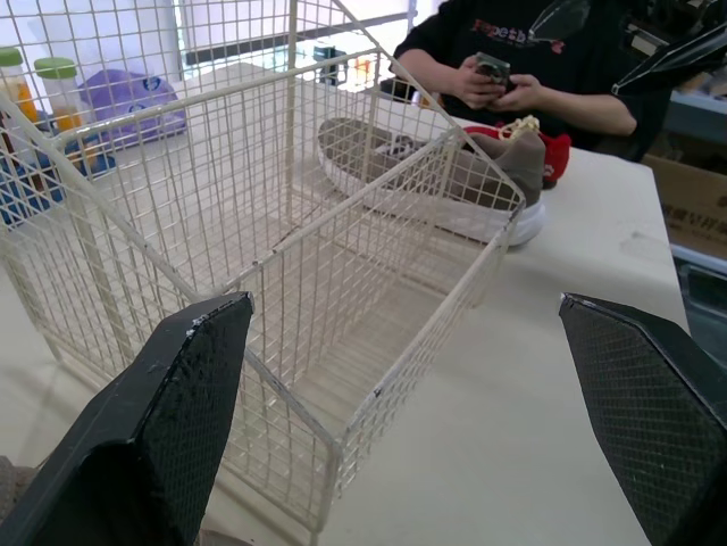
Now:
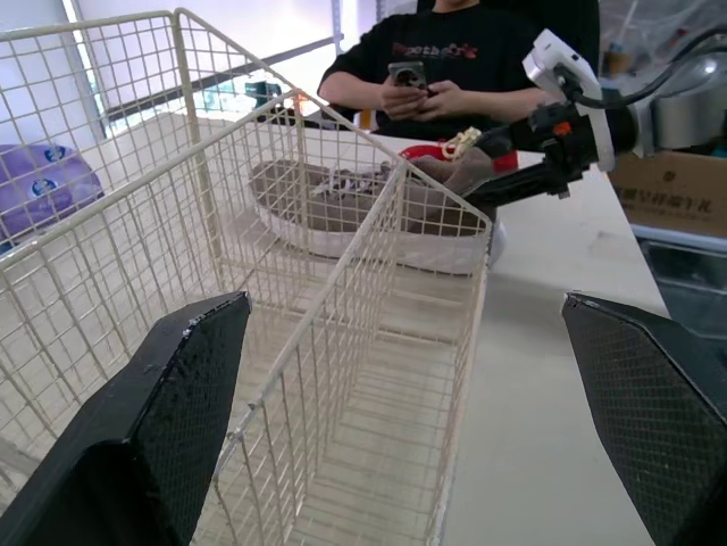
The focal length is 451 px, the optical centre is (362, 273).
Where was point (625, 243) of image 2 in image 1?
[657, 247]
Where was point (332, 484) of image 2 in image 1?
[352, 388]
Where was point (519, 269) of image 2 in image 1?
[550, 249]
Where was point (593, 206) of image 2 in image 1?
[634, 208]
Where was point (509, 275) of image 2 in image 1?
[539, 253]
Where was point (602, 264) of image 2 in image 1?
[630, 260]
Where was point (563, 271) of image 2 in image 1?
[591, 259]
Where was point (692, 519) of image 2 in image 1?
on the gripper
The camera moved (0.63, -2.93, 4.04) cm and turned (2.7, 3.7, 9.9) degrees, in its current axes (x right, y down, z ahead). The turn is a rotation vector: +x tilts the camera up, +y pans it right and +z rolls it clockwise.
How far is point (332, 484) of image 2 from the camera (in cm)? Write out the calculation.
Same point in image 1: (352, 388)
Lens distortion: small
Without the rotation = (352, 388) rotated by (-2.7, -3.7, -9.9) degrees = (345, 414)
Disparity in y = 414 - 484 = -70 px
Pixels from centre = 414 - 273 = 141 px
Depth = (focal length · move down - pixels from centre · move ahead) / disparity = (451 · (-2.93) - 141 · 4.04) / (-70) = (-1321.43 - 569.64) / (-70) = -1891.07 / (-70) = 27.0 cm
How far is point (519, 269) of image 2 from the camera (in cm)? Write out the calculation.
Same point in image 1: (550, 249)
Lens distortion: small
Without the rotation = (550, 249) rotated by (-2.7, -3.7, -9.9) degrees = (511, 242)
Disparity in y = 242 - 269 = -27 px
Pixels from centre = 242 - 273 = -31 px
Depth = (focal length · move down - pixels from centre · move ahead) / disparity = (451 · (-2.93) - (-31) · 4.04) / (-27) = (-1321.43 - (-125.24)) / (-27) = -1196.19 / (-27) = 44.3 cm
